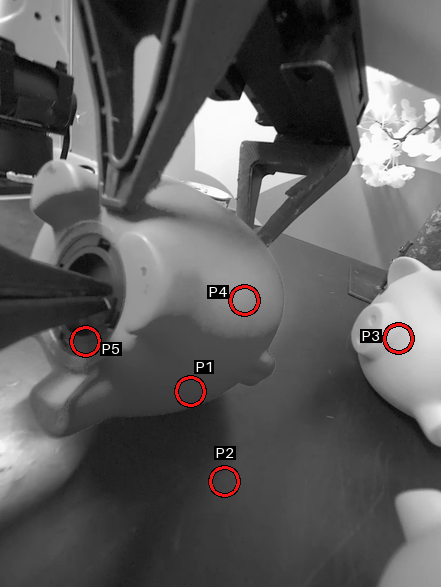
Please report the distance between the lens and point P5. The depth is 8.7 centimetres.
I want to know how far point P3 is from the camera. Looks like 15.7 centimetres.
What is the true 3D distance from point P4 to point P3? It comes to 12.5 centimetres.
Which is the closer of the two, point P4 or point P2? Point P4 is closest.
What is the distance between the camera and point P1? Looks like 9.1 centimetres.
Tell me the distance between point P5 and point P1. It comes to 3.8 centimetres.
